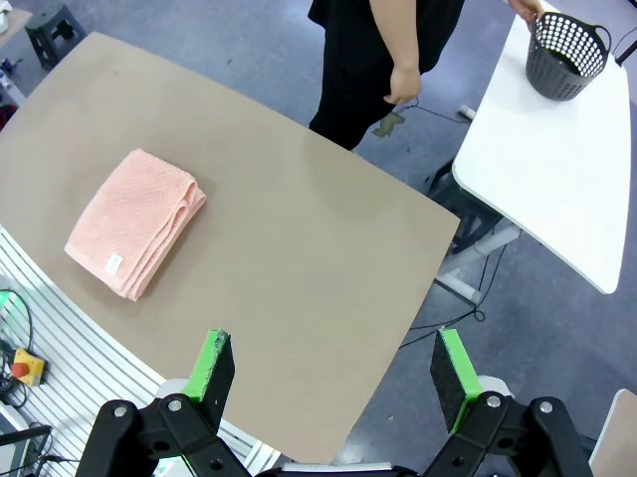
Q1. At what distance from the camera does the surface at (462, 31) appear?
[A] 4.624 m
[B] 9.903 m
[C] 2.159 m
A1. [C]

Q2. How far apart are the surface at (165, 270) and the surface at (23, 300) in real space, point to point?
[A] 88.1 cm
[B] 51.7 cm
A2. [B]

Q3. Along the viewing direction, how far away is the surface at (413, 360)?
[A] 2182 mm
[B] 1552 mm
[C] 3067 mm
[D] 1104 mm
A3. [B]

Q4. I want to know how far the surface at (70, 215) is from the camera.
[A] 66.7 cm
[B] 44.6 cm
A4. [A]

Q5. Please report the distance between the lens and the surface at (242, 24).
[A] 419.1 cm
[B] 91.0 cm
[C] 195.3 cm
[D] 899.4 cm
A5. [C]

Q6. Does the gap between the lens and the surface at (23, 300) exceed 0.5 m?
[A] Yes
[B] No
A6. [A]

